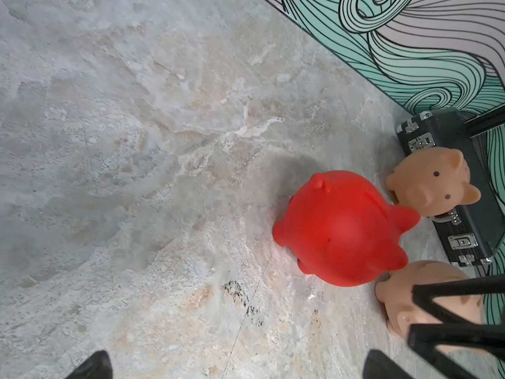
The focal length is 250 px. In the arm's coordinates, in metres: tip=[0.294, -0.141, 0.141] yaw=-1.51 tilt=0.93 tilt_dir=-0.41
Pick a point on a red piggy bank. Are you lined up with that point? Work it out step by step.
Red piggy bank: pixel (341, 226)
Where the gripper would land, going straight down: (151, 331)
Error right in the picture ≈ 0.151 m
Error up in the picture ≈ 0.085 m
Picture right, in the arm's axes = (cos(yaw), sin(yaw)) = (cos(-1.51), sin(-1.51)) = (0.061, -0.998)
Picture up, in the arm's axes = (-sin(yaw), cos(yaw)) = (0.998, 0.061)
Move = error right × picture right + error up × picture up = 0.151 × (0.061, -0.998) + 0.085 × (0.998, 0.061) = (0.094, -0.146) m
Target = tip + move = (0.294, -0.141) + (0.094, -0.146) = (0.388, -0.287) m
Distance to move = √(0.094² + (-0.146)²) = 0.174 m
Lined up (within 0.02 m)? 0.174 ≥ 0.02, so no
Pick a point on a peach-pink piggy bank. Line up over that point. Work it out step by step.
Peach-pink piggy bank: pixel (428, 181)
Where the gripper would land, going straight down: (151, 331)
Error right in the picture ≈ 0.390 m
Error up in the picture ≈ 0.191 m
Picture right, in the arm's axes = (cos(yaw), sin(yaw)) = (cos(-1.51), sin(-1.51)) = (0.061, -0.998)
Picture up, in the arm's axes = (-sin(yaw), cos(yaw)) = (0.998, 0.061)
Move = error right × picture right + error up × picture up = 0.390 × (0.061, -0.998) + 0.191 × (0.998, 0.061) = (0.214, -0.378) m
Target = tip + move = (0.294, -0.141) + (0.214, -0.378) = (0.508, -0.519) m
Distance to move = √(0.214² + (-0.378)²) = 0.434 m
Lined up before the move (within 0.02 m)? 0.434 ≥ 0.02, so no
